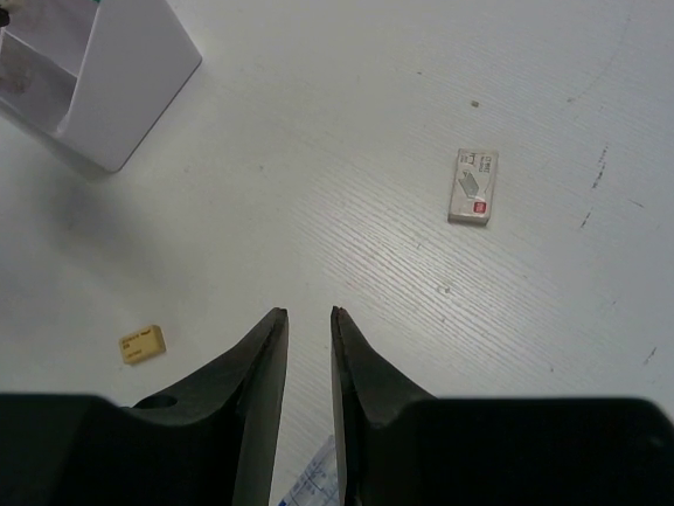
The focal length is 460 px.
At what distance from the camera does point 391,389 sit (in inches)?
3.26

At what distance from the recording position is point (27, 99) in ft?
1.34

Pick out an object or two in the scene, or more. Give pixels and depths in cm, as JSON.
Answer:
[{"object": "white tabletop", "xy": [341, 120], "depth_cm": 39.9}]

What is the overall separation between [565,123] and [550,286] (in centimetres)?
13.3

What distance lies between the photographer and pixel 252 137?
410mm

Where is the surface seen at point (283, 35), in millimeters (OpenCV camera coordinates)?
(-50, -203, 431)

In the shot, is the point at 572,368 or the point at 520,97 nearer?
the point at 572,368

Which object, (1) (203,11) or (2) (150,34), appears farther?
(1) (203,11)

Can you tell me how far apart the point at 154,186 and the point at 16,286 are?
159 mm

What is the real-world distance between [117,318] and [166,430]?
38.7 cm

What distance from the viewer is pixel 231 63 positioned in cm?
43.4

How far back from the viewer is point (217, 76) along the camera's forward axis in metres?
0.43

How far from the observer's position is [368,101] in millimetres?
400

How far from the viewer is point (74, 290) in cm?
40.1

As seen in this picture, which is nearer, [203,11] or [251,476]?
[251,476]

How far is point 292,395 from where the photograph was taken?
347 millimetres

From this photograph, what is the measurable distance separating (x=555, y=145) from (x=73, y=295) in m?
0.43

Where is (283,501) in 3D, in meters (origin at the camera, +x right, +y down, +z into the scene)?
(-0.039, 0.181, 0.325)
